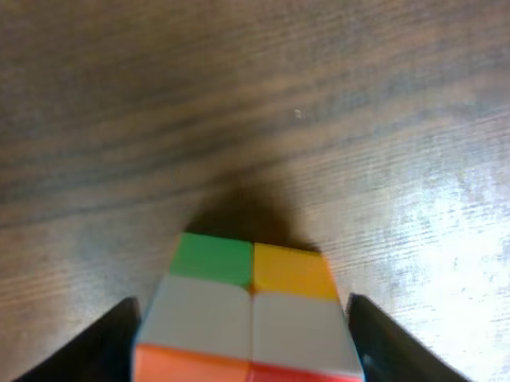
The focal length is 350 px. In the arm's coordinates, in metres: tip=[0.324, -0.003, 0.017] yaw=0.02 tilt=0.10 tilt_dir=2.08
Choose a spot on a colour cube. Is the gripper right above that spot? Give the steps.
Colour cube: at (243, 324)
Going straight down, the gripper lands at: (238, 262)
Offset right in the image ≈ 0.003 m
Offset up in the image ≈ 0.010 m, after correcting for the viewing angle (in raw pixels, the point is below the landing spot)
Image right, in the arm's axes = (cos(yaw), sin(yaw)) = (cos(0.02), sin(0.02)) = (1.000, 0.020)
Image up, in the arm's axes = (-sin(yaw), cos(yaw)) = (-0.020, 1.000)
Move = offset right × image right + offset up × image up = 0.003 × (1.000, 0.020) + 0.010 × (-0.020, 1.000) = (0.003, 0.010) m
New position = tip + move = (0.324, -0.003) + (0.003, 0.010) = (0.327, 0.007) m
Distance to move = √(0.003² + 0.010²) = 0.010 m
Lined up (within 0.02 m)? 0.010 < 0.02, so yes
